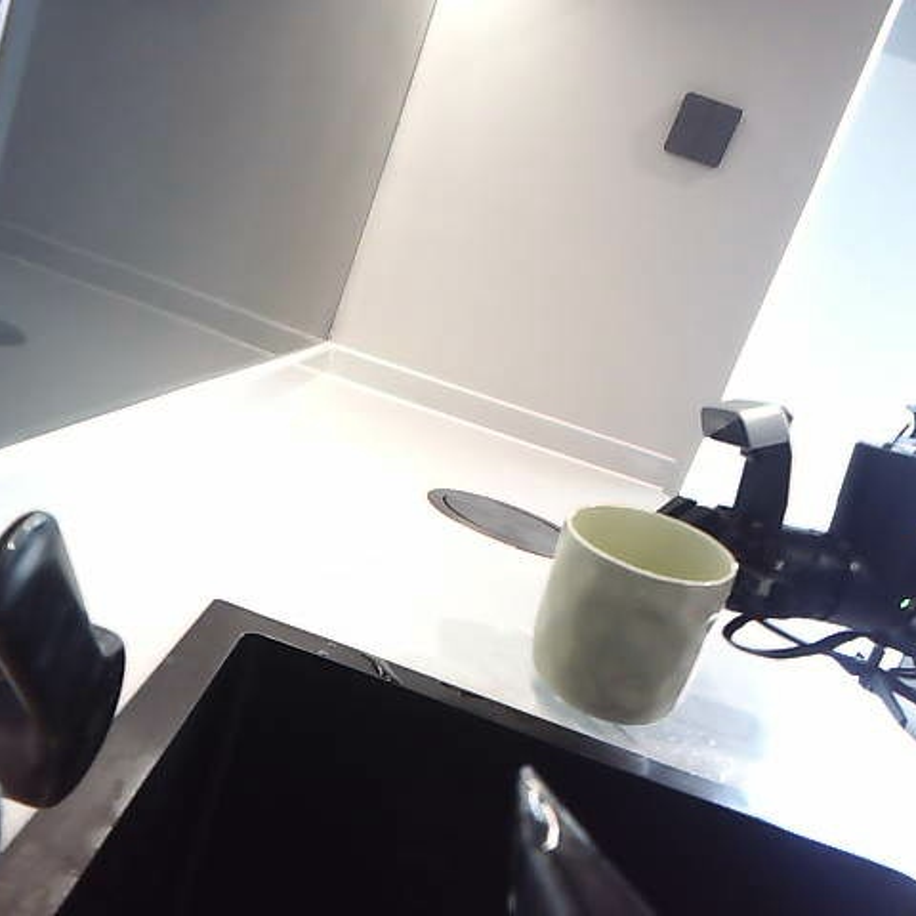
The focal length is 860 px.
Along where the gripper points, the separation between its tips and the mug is 29 centimeters.
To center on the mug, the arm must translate right.
